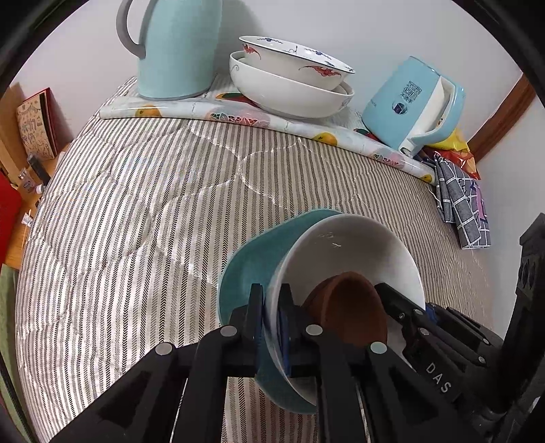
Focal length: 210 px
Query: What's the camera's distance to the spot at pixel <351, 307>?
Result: 0.131 metres or so.
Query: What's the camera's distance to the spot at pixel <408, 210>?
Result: 0.275 metres or so.
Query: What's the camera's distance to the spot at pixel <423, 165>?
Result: 0.310 metres or so.
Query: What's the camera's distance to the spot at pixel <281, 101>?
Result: 0.221 metres or so.
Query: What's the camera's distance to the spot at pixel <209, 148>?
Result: 0.218 metres or so.
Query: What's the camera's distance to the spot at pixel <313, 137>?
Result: 0.261 metres or so.
